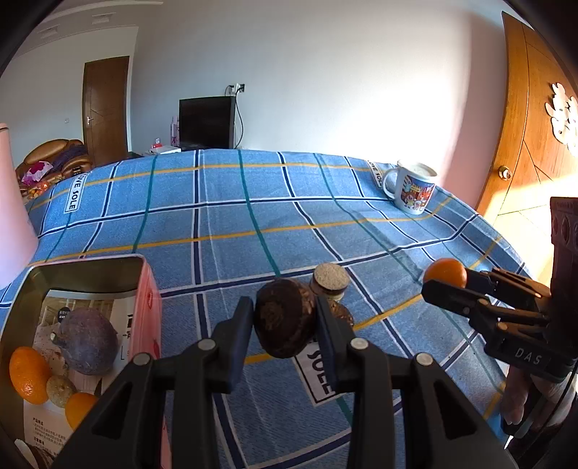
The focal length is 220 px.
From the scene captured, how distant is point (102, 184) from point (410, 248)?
1.650 ft

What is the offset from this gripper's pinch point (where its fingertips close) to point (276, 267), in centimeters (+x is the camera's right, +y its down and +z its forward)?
(-0.7, -1.3, 9.7)

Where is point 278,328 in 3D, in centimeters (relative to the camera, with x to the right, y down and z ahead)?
(-0.2, 4.1, 10.6)

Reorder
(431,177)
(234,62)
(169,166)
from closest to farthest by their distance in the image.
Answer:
(169,166), (431,177), (234,62)

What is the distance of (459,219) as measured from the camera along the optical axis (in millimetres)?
353

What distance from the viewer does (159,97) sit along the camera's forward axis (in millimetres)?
2019

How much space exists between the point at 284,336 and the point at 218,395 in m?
0.069

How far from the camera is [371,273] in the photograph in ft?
0.769

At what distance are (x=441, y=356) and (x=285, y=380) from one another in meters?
0.147

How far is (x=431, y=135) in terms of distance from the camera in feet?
2.667

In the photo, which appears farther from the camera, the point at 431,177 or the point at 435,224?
the point at 435,224

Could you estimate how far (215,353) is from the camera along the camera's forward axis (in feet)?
0.242

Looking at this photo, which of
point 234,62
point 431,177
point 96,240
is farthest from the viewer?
point 234,62

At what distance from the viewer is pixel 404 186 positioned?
389 mm

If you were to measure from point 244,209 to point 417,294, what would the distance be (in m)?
0.256

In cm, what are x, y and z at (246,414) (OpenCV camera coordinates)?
(-2.3, 10.6, 10.9)

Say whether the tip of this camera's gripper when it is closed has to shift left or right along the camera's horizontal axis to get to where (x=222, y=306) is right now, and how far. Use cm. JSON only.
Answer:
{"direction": "left", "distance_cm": 5.1}

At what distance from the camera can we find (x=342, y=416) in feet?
0.368

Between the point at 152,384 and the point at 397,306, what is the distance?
21.5cm

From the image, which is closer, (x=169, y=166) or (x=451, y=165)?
(x=169, y=166)

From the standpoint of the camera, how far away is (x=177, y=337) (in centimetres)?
14.7

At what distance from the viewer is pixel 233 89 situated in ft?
4.426

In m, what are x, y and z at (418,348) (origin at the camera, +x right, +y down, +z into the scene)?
(0.123, 0.093, 0.158)

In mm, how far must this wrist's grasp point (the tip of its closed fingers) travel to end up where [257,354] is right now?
50

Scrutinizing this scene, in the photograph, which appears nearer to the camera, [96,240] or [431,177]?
[96,240]

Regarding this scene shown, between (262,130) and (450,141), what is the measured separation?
1.211 meters

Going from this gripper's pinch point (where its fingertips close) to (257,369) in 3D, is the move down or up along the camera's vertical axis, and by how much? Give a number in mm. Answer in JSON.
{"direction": "down", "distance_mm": 51}
